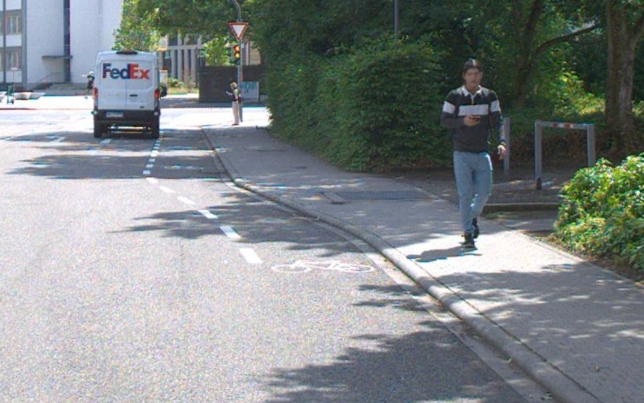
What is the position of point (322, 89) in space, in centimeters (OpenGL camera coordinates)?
(1, 224, -2785)

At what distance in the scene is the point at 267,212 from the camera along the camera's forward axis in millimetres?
16469

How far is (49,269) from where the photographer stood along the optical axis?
1109 cm

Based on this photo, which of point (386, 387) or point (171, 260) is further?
point (171, 260)

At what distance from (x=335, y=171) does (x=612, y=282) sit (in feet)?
43.8

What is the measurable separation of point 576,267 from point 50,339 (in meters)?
4.73

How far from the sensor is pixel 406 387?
6952 mm

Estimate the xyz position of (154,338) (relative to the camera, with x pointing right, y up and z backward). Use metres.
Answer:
(-1.05, -0.81, -8.22)

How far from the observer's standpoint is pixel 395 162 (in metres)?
22.8

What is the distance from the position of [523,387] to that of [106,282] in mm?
4347

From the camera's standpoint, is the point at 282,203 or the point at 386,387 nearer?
the point at 386,387

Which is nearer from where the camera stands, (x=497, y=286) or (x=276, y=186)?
(x=497, y=286)

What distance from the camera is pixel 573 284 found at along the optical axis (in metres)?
10.2

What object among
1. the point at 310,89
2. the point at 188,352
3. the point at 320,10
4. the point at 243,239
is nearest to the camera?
the point at 188,352

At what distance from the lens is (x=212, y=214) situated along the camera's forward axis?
53.1 feet

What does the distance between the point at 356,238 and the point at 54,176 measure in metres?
10.2

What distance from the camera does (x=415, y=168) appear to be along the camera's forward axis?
74.2 ft

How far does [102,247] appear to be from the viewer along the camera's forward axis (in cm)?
1271

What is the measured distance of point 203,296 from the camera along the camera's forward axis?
9928 mm

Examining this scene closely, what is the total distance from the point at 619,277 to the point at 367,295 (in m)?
1.99

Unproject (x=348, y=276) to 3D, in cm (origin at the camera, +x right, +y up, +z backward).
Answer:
(21, -58, -1089)

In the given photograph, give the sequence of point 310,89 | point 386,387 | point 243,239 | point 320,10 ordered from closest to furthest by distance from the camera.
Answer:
1. point 386,387
2. point 243,239
3. point 320,10
4. point 310,89

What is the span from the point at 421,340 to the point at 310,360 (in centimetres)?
91
